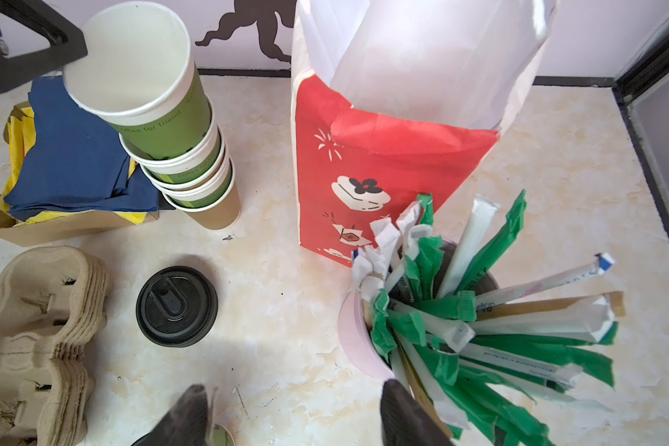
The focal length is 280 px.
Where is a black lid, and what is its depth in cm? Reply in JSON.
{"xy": [176, 304], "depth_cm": 32.7}
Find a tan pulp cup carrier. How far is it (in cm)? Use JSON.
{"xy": [14, 430], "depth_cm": 29.5}
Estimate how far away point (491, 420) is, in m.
0.143
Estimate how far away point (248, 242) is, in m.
0.395
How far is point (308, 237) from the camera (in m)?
0.336
